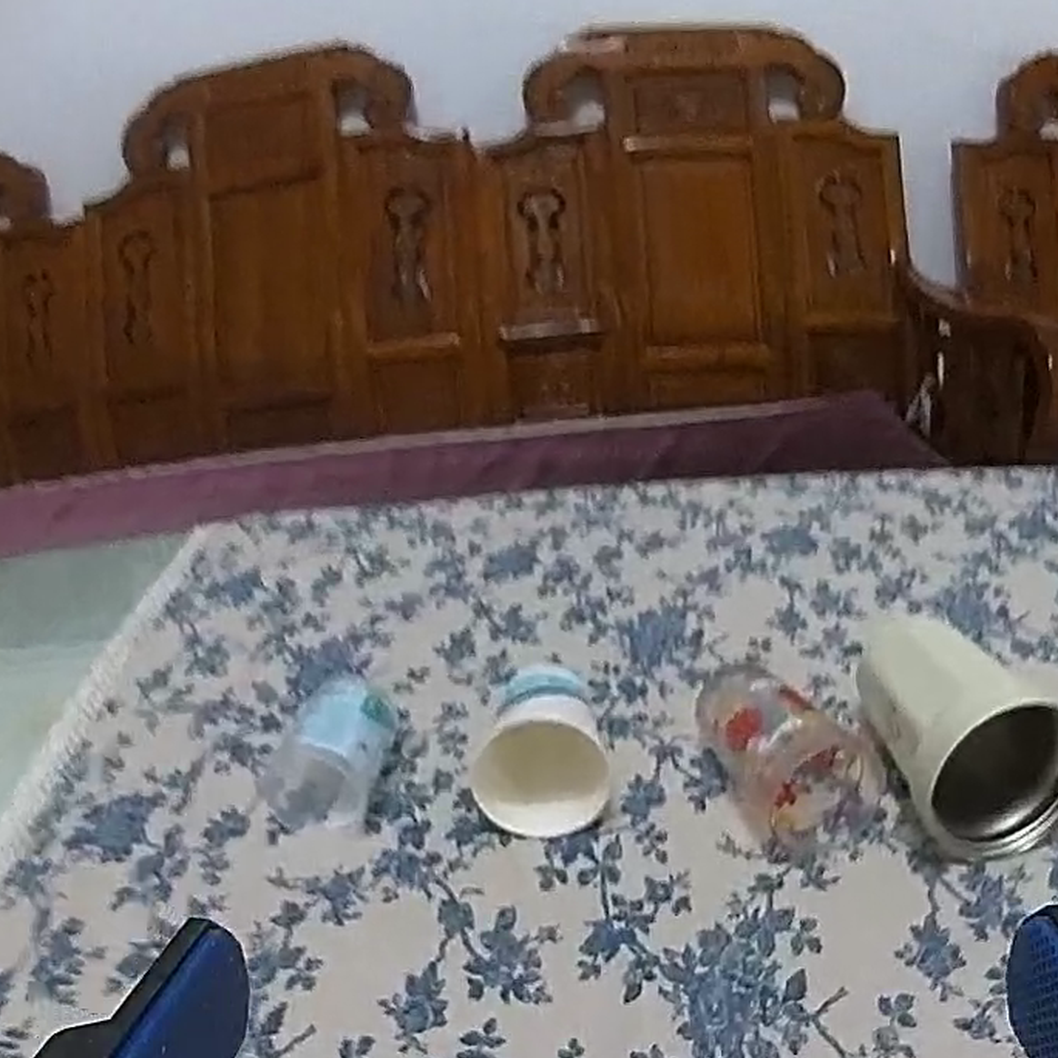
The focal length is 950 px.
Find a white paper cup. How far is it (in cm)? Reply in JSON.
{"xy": [541, 779], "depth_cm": 48.3}
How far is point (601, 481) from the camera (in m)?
1.226
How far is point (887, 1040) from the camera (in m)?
0.366
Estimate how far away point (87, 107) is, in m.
1.294
